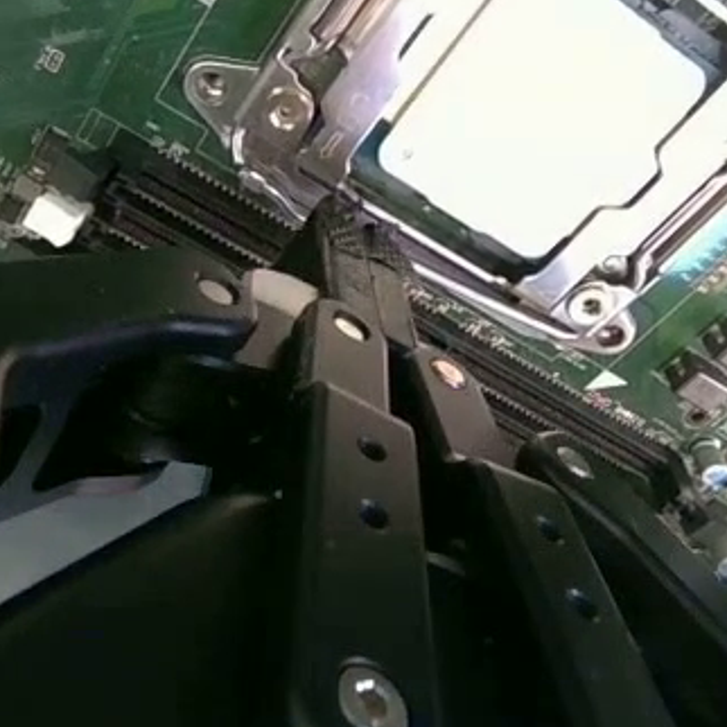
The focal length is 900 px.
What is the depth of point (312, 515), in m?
0.078
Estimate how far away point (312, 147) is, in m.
0.153
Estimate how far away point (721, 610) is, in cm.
9.8
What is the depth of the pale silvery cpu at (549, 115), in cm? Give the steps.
Actual size ~ 4.3 cm
Endpoints: (465, 223), (631, 12)
Size in pixels = sqrt((631 - 465)**2 + (223 - 12)**2) = 268 px
Distance = focal length * actual size / size in pixels = 900 * 4.3 / 268 = 14.4 cm
